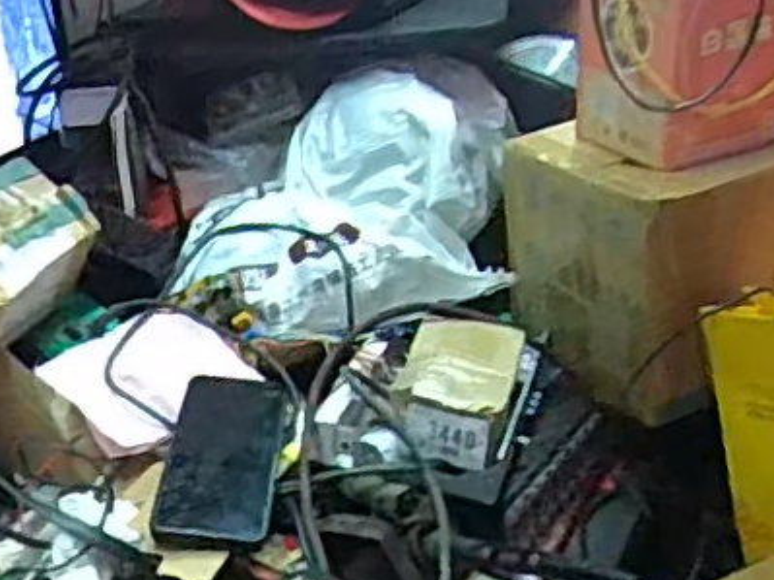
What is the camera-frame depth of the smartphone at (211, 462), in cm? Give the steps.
Edges: (236, 378), (205, 548)
Actual size across the view ≈ 12.2 cm
Apparent size = √((236 - 205)² + (548 - 378)²) = 173 px
Focal length ≈ 1100 px
Depth = focal length · actual size / apparent size = 1100 · 12.2 / 173 = 77.6 cm
